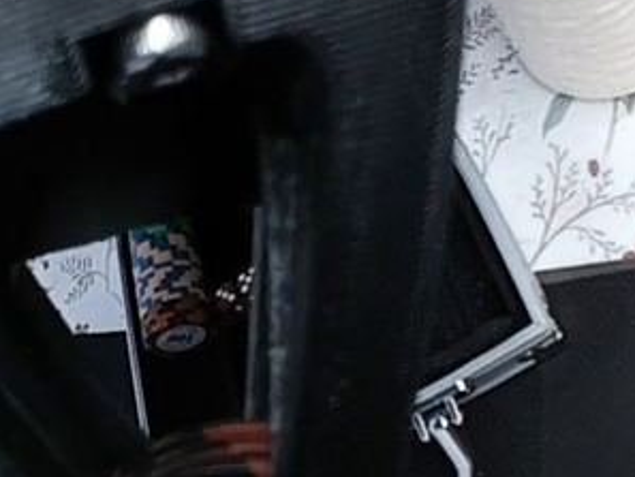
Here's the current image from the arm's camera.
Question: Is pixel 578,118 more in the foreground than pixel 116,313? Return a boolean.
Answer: true

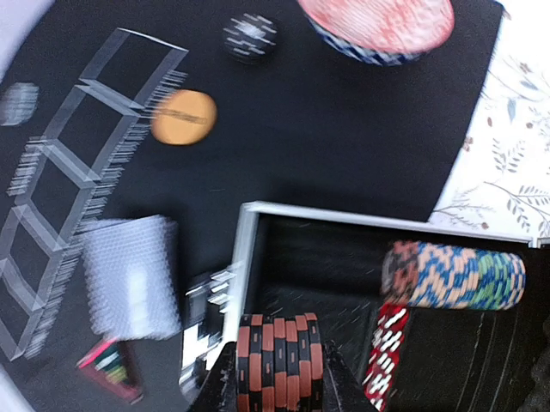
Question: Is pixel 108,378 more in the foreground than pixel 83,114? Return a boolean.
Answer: true

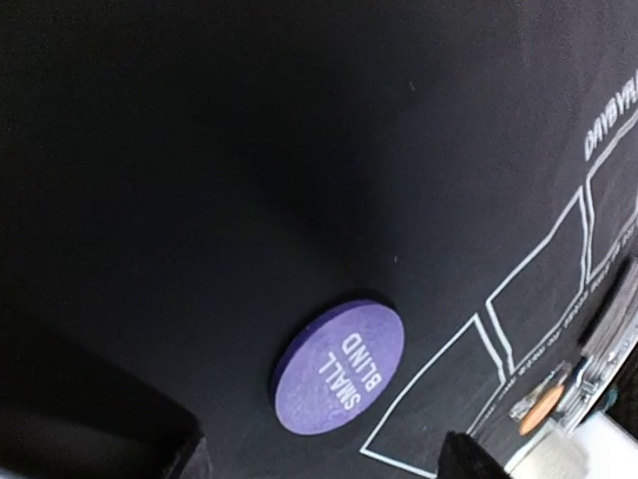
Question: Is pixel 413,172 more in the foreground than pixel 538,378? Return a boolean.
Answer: true

